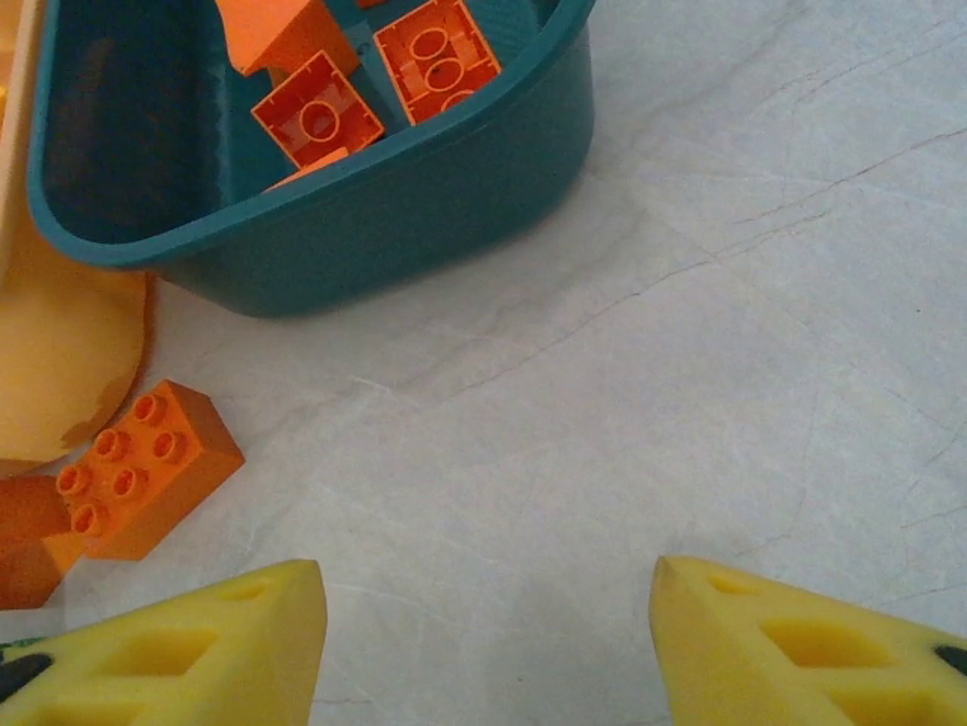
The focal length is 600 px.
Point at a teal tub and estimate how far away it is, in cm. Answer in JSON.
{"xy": [153, 173], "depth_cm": 20.1}
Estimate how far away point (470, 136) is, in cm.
13.2
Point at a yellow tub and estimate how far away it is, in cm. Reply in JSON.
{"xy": [71, 318], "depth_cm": 17.7}
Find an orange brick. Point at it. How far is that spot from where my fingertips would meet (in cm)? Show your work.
Where the fingertips would meet: pixel (485, 589), depth ≈ 9.3 cm
Orange brick: pixel (153, 468), depth ≈ 17.5 cm
Forward = object depth - fingertip depth = 17.5 - 9.3 = 8.2 cm
Right of the fingertips ≈ -9.8 cm
Down from the fingertips ≈ -0.4 cm
Straight-line distance = √(forward² + right² + down²) = √(8.2² + (-9.8)² + (-0.4)²) = 12.8 cm
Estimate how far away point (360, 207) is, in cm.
14.5
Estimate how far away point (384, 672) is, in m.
0.15
